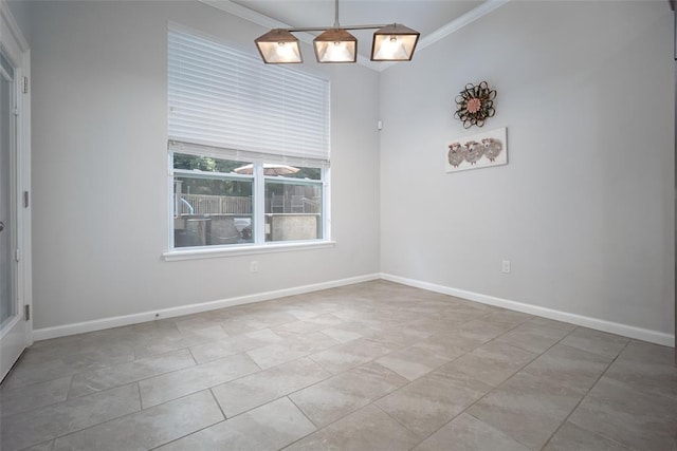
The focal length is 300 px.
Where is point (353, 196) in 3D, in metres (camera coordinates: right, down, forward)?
(0.22, -0.41, 4.32)

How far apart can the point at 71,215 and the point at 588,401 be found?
3746 mm

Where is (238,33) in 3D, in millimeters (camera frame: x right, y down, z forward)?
(-1080, -2081, 3262)

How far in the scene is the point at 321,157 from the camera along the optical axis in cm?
398

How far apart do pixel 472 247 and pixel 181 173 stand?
3238 millimetres

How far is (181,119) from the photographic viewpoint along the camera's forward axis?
2969 mm

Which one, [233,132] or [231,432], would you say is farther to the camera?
[233,132]

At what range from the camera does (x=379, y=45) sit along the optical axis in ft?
7.79

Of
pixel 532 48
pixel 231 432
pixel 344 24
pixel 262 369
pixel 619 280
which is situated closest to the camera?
pixel 231 432

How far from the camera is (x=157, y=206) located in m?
2.83

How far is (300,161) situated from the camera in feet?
12.5

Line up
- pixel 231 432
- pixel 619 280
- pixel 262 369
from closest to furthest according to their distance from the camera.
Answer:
pixel 231 432 < pixel 262 369 < pixel 619 280

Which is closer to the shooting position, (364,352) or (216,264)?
(364,352)

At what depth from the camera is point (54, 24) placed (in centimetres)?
238

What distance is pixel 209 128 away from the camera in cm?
312

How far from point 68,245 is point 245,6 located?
9.49ft

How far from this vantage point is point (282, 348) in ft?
7.41

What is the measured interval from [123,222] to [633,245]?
167 inches

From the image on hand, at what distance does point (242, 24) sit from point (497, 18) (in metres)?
2.71

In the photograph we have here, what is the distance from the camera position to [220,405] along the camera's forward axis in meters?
1.58

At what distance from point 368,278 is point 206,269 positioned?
2.28 m

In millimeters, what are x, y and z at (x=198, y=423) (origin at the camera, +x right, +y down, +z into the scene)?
(-668, 943, 1439)

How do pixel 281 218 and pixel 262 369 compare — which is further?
pixel 281 218
